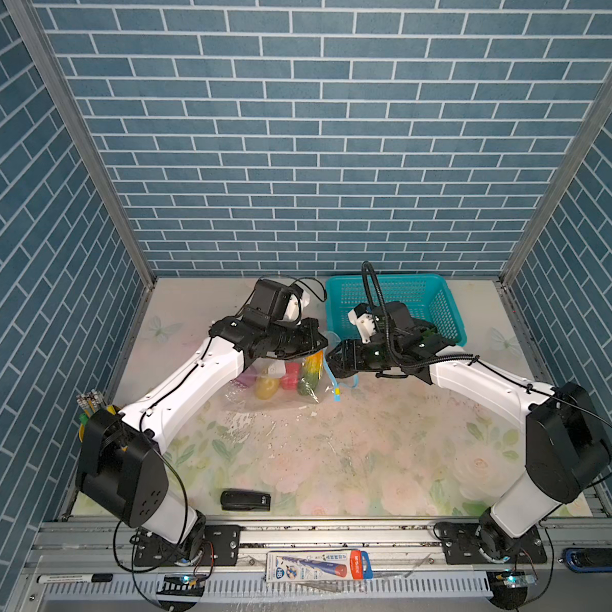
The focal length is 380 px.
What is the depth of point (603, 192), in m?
0.864
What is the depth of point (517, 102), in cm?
85.3
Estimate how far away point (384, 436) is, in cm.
90.6
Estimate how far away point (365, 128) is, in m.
0.892
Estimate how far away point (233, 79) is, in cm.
81.3
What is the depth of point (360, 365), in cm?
77.8
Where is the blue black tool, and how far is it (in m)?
(575, 559), 0.730 m
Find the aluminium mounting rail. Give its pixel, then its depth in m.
(406, 572), 0.725 m
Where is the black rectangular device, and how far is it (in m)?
(236, 500), 0.776 m
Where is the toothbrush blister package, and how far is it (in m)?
(297, 565), 0.722 m
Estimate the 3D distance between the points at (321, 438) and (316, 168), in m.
0.679
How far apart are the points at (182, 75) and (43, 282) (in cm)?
52.8
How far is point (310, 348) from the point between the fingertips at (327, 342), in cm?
11.1
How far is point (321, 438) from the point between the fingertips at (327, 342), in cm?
25.2
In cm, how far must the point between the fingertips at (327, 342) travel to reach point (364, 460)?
29.5
